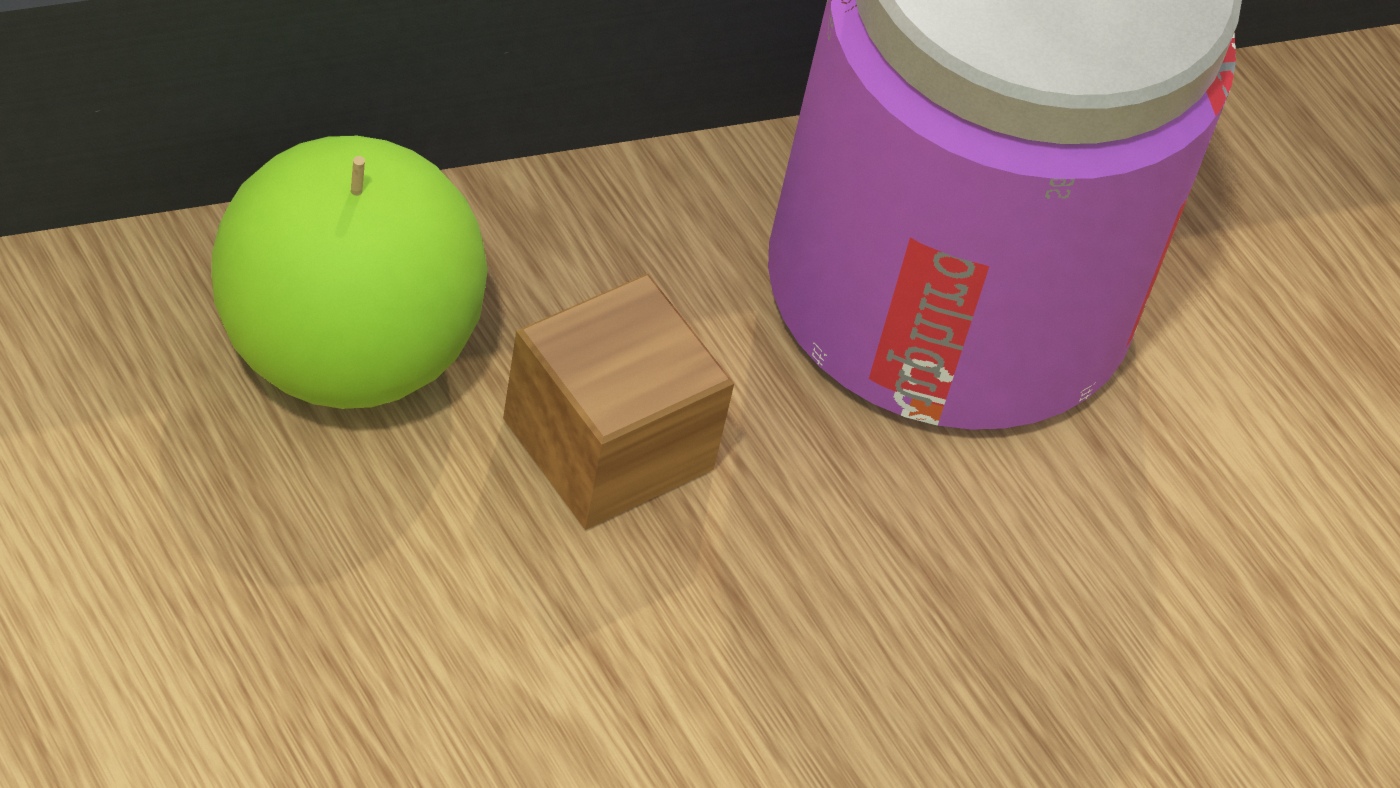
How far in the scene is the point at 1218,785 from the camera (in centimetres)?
72.8

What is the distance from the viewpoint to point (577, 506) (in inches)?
29.25

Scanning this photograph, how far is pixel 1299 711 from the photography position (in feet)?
2.44

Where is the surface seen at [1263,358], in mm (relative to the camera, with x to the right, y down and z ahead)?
(134, -8, 802)

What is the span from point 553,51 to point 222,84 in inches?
3.07

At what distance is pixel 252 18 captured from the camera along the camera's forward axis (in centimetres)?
73.9

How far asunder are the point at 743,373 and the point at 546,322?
6.2 cm

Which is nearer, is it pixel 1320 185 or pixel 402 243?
pixel 402 243

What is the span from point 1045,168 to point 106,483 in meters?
0.21

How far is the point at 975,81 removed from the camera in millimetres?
687

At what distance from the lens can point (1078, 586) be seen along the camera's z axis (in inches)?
29.72

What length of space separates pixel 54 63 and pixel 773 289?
172mm

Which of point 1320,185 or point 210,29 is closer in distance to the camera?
point 210,29

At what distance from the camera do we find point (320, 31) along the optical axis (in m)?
0.75

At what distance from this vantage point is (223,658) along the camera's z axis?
0.71 meters

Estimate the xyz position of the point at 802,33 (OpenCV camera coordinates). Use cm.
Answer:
(2.4, -8.6, 80.2)

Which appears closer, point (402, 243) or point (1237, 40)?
point (402, 243)
